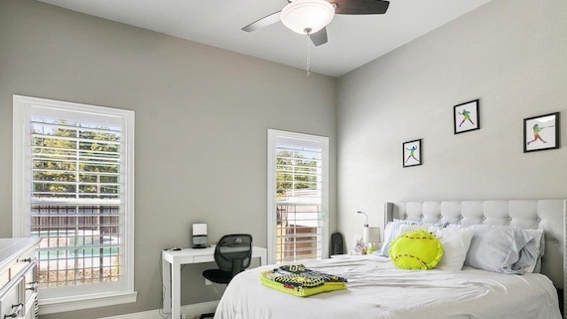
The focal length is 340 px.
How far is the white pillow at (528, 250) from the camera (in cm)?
259.0
